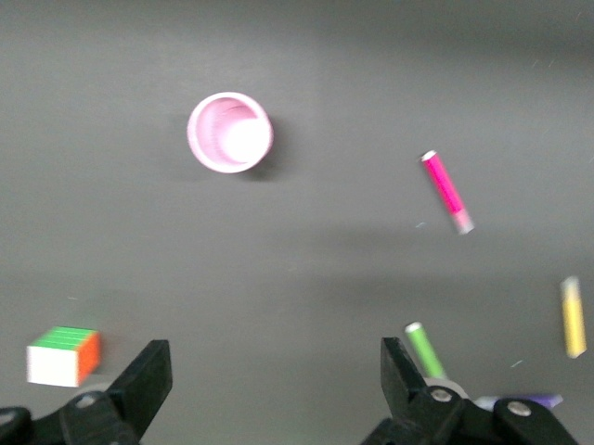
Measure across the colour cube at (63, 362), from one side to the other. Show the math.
Real span ≈ 8.7 cm
Edge pixels: (63, 327), (63, 386)
Span in the image = 386 - 327 = 59 px
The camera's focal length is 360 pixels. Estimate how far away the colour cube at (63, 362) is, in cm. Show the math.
Depth = focal length × real span / span in the image = 360 × 8.7 / 59 = 53.1 cm
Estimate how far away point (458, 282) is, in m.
0.560
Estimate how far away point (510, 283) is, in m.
0.562
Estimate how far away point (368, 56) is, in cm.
48.6
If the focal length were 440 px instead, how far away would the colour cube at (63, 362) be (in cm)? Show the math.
Depth = focal length × real span / span in the image = 440 × 8.7 / 59 = 64.9 cm
